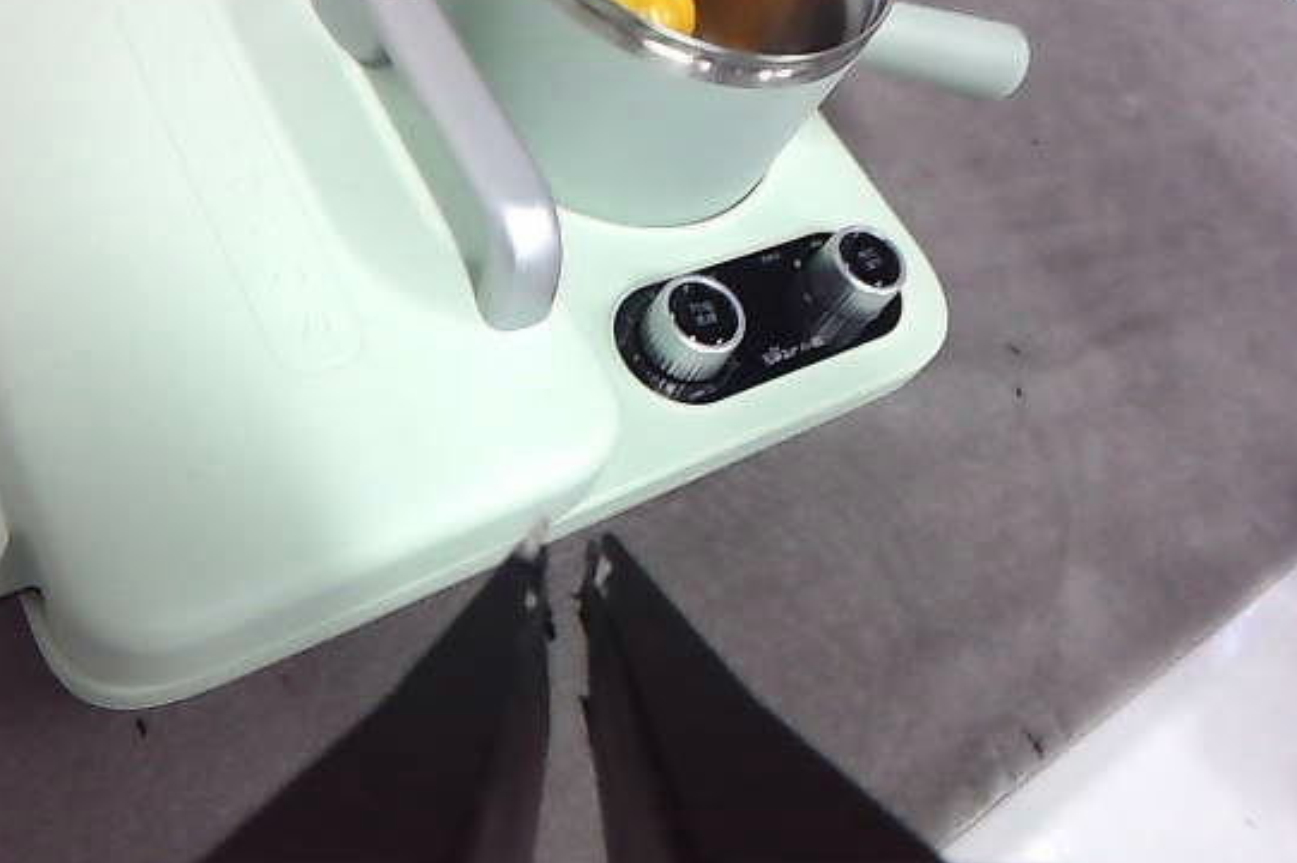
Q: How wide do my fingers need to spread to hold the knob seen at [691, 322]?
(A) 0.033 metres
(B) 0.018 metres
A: (A)
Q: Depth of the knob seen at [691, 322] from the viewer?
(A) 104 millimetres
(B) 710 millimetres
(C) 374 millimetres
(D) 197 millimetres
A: (C)
